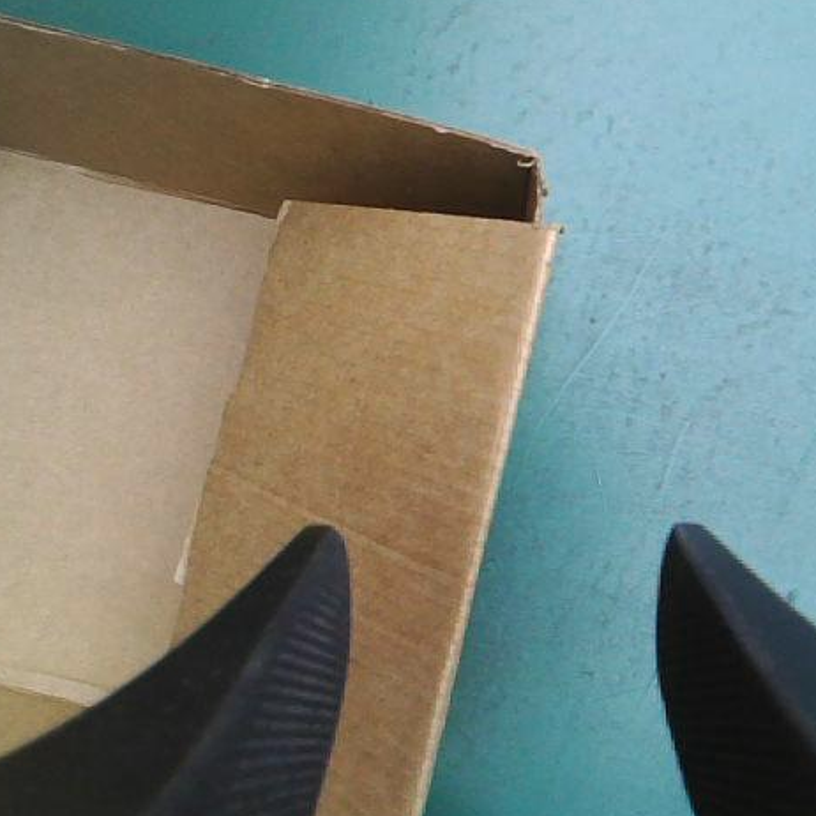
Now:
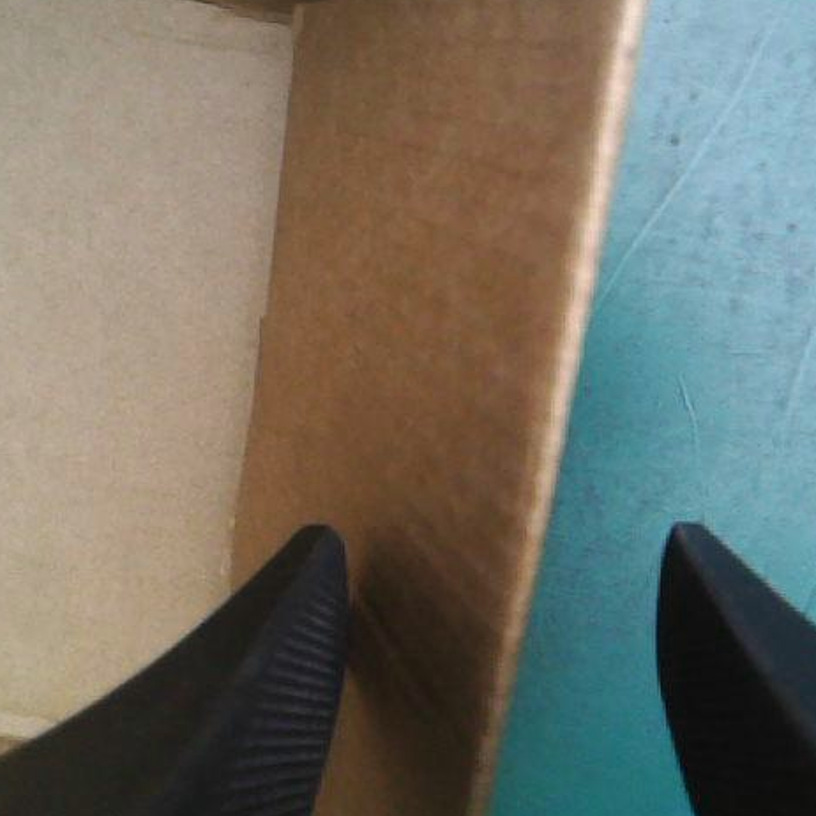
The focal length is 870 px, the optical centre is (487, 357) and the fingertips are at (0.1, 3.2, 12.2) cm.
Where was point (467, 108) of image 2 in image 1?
[454, 276]
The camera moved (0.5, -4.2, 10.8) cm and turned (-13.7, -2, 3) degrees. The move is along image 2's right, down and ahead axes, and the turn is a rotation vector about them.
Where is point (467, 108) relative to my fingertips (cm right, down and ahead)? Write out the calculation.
Same point in image 1: (454, 276)
Lens distortion: too large to triangulate
Depth ≈ 10.9 cm
Right of the camera = (x - centre x) · depth / focal length = (467 - 487) · 10.9 / 870 = -0.3 cm
Down from the camera = (y - centre y) · depth / focal length = (108 - 357) · 10.9 / 870 = -3.1 cm
From the fingertips = (right, down, depth) - fingertips = (-0.3, -3.1, 10.9) - (0.1, 3.2, 12.2) = (-0.4, -6.3, -1.3) cm
Would the fingertips close on that exact spot? no
